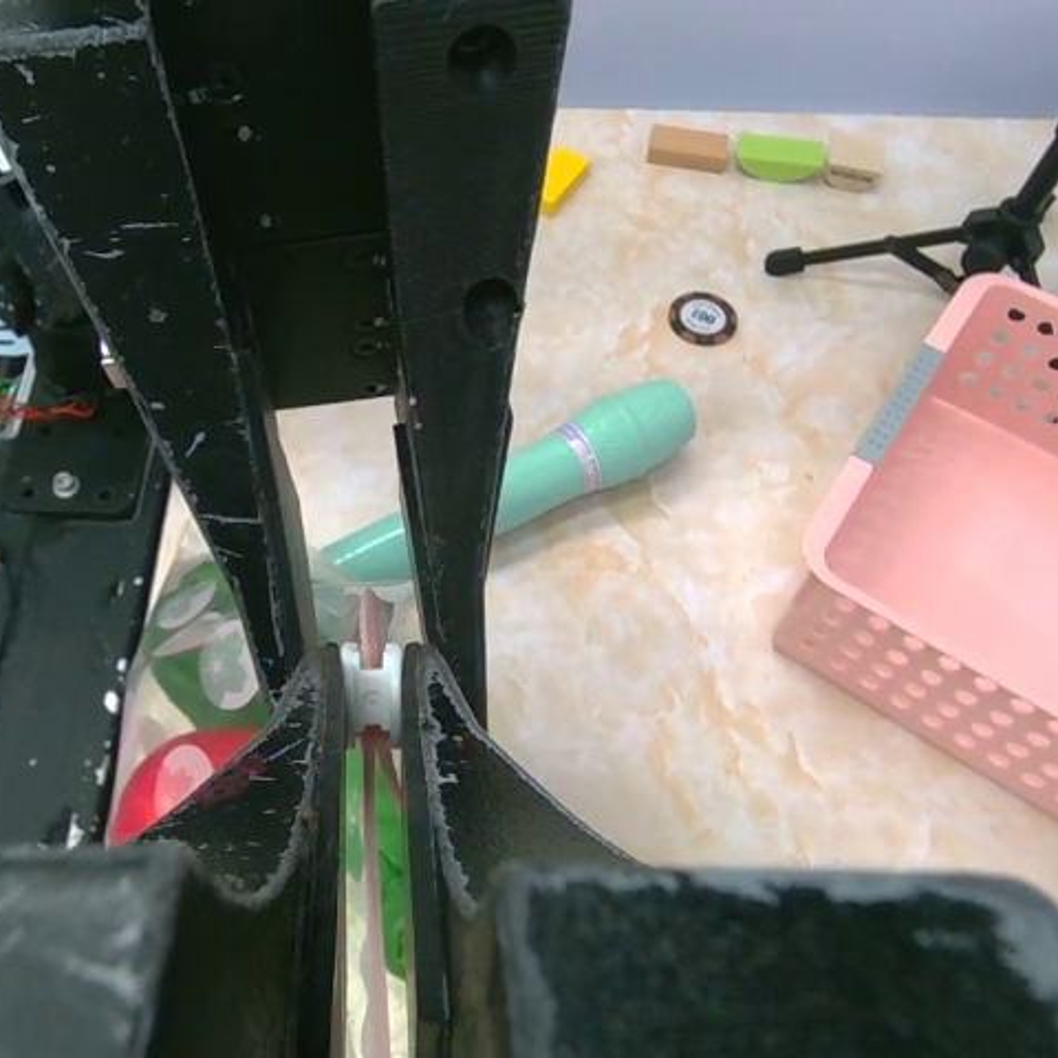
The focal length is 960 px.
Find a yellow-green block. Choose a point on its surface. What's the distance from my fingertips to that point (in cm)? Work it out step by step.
Where the fingertips would meet: pixel (382, 667), depth: about 14.9 cm
Yellow-green block: pixel (781, 159), depth: about 61.4 cm
Forward = object depth - fingertip depth = 61.4 - 14.9 = 46.5 cm
Right of the fingertips: about 24.6 cm
Down from the fingertips: about -26.4 cm
Straight-line distance = sqrt(forward^2 + right^2 + down^2) = sqrt(46.5^2 + 24.6^2 + (-26.4)^2) = 58.9 cm
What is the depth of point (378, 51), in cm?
10.2
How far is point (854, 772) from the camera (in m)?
0.427
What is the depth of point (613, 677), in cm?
45.0
